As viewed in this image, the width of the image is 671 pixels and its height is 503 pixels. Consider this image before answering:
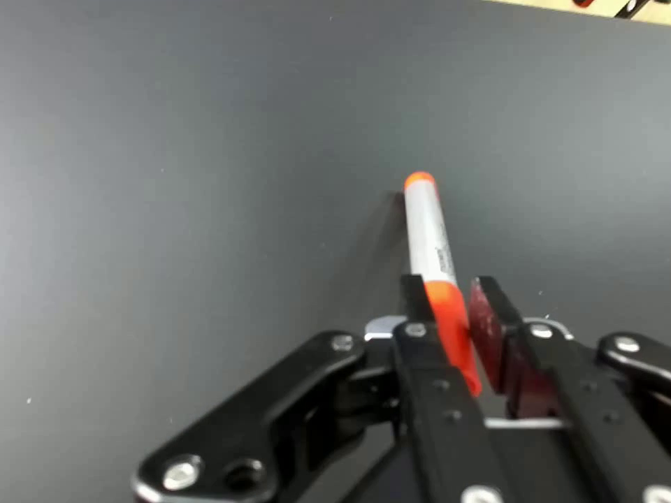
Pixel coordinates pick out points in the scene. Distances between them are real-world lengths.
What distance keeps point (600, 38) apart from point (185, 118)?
0.938 ft

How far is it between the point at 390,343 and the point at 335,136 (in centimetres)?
16.5

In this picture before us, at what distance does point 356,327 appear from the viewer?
0.239 metres

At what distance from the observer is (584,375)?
99mm

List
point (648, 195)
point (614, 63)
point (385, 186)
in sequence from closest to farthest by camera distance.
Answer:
point (385, 186) → point (648, 195) → point (614, 63)

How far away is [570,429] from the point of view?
0.089 meters

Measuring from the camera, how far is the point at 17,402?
199 mm

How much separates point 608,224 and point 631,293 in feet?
0.138

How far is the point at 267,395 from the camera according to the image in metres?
0.102

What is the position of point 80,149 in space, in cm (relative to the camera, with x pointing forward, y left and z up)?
(23.7, 11.4, 4.6)

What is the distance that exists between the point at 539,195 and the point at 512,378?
18.7cm

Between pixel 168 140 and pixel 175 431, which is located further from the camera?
pixel 168 140

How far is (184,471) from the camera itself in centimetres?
8.3

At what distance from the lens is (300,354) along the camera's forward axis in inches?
4.58

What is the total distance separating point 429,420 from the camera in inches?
3.41

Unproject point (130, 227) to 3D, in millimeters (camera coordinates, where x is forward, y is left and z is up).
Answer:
(231, 90, 11)

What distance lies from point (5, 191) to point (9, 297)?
4.7cm

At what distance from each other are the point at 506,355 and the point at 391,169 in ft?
0.512

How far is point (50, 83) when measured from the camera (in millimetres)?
244

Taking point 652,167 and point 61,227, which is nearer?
point 61,227

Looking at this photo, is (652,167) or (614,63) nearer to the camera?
(652,167)

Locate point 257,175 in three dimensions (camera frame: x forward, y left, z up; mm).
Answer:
(254, 38, 38)

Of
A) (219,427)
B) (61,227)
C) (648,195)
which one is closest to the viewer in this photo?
(219,427)
